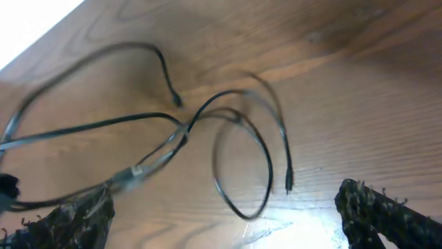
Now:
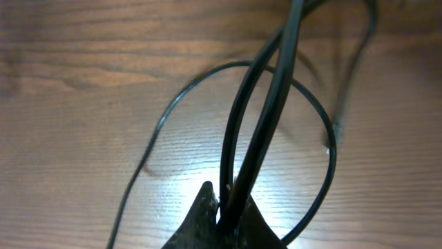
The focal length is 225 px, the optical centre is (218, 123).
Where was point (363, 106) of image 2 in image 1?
[300, 109]
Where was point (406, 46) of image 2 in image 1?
[318, 68]
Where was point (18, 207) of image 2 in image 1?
[119, 195]
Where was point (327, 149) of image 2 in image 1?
[282, 141]
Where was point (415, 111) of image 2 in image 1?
[335, 107]
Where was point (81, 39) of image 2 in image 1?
[150, 96]
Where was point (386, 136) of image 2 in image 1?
[319, 127]
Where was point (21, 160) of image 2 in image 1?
[122, 166]
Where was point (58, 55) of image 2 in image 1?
[140, 106]
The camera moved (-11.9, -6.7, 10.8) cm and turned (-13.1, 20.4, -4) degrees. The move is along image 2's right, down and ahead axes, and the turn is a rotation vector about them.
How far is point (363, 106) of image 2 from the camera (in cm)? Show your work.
Match in image 1: (300, 109)
Lens distortion: small
With the camera's turn undone = (300, 109) rotated by (13.1, -20.4, 4) degrees = (220, 61)
Shift in x = 220 - 363 = -143 px
Pixels from centre = 220 - 218 = 2 px
Depth = (focal length * move right - pixels from centre * move ahead) / shift = (225 * (-11.9) - 2 * 10.8) / (-143) = (-2677.5 - 21.6) / (-143) = -2699.1 / (-143) = 18.9 cm
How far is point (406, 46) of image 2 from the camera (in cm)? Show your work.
Match in image 1: (318, 68)
Lens distortion: small
With the camera's turn undone = (318, 68) rotated by (13.1, -20.4, 4) degrees = (241, 21)
Shift in x = 241 - 406 = -165 px
Pixels from centre = 241 - 218 = 23 px
Depth = (focal length * move right - pixels from centre * move ahead) / shift = (225 * (-11.9) - 23 * 10.8) / (-165) = (-2677.5 - 248.4) / (-165) = -2925.9 / (-165) = 17.7 cm
